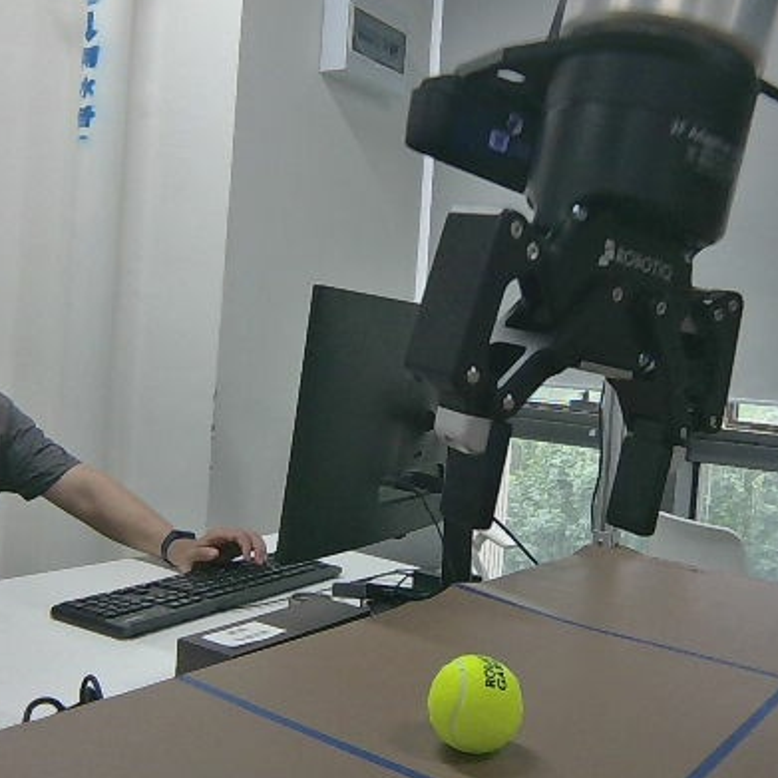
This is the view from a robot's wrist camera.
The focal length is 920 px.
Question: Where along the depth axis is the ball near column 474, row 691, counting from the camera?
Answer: 65.3cm or so.

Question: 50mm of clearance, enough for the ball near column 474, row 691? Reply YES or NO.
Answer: NO

